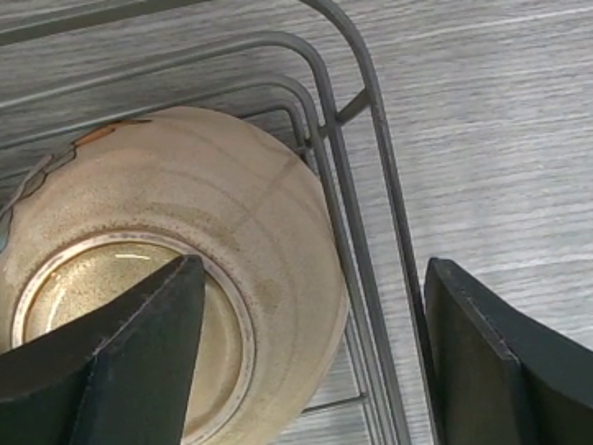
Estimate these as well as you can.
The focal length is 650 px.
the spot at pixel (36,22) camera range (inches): 9
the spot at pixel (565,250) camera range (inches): 9
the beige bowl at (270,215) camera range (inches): 6
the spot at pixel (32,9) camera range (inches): 9
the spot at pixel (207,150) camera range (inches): 6
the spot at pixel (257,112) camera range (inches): 9
